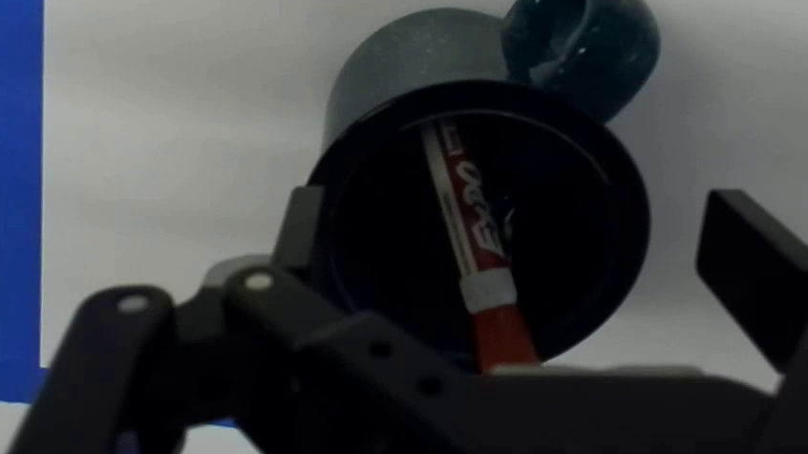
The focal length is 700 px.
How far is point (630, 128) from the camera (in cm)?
29.1
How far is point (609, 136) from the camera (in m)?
0.19
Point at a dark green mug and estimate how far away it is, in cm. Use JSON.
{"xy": [529, 75], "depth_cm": 20.4}
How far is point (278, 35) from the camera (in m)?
0.27
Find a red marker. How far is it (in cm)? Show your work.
Pixel: (486, 283)
Edges: (453, 250), (500, 238)
Span in the image = √((500 − 453)² + (250 − 238)²) = 49 px
Real span ≈ 1.5 cm
Depth = focal length × real span ÷ span in the image = 700 × 1.5 ÷ 49 = 21.4 cm
